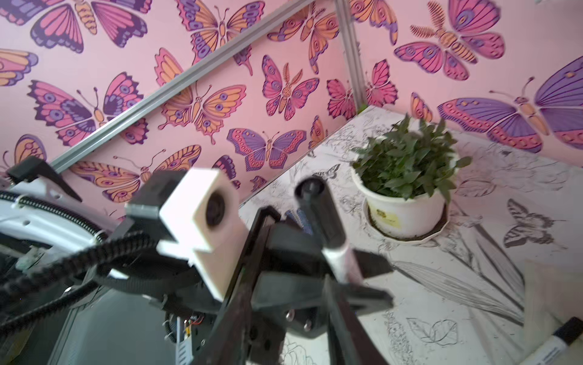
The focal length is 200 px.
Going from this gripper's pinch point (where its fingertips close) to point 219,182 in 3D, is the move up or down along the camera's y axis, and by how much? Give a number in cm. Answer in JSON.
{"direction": "up", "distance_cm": 4.8}

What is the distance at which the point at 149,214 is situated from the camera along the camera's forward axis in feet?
0.317

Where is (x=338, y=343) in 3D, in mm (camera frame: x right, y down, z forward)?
(20, 60, 79)

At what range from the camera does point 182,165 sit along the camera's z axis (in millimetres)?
662

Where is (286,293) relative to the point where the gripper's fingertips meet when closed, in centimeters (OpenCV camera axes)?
(0.1, 1.4, 2.7)

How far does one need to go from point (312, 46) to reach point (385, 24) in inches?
8.36

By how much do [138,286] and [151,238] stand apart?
0.216ft

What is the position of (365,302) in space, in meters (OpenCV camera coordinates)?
(0.045, 0.066, 0.116)

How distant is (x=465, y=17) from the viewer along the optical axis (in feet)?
1.331

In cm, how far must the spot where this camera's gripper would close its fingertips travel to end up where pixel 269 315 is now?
4.9

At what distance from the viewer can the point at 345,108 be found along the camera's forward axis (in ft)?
2.686

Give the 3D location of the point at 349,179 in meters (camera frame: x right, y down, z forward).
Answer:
(0.180, 0.004, 0.581)

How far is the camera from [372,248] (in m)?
0.432

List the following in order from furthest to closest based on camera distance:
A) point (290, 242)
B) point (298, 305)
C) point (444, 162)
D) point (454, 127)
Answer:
point (454, 127) > point (444, 162) > point (290, 242) > point (298, 305)

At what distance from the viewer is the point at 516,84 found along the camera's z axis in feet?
1.296

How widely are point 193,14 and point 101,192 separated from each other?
535 millimetres

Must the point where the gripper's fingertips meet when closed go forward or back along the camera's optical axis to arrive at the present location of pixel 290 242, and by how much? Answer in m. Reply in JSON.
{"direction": "forward", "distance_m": 0.050}

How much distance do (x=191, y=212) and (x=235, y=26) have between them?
0.623 m

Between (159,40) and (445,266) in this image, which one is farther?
(159,40)

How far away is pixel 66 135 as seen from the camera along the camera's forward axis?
51.9 cm

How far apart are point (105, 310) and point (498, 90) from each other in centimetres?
119.2

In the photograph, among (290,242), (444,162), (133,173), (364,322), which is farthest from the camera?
(133,173)

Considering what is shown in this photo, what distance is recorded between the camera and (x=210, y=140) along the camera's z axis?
0.662 meters

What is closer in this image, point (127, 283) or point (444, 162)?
point (127, 283)

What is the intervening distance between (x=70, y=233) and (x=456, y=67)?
2.435 feet

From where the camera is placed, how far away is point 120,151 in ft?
1.895

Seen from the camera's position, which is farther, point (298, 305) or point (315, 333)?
point (315, 333)
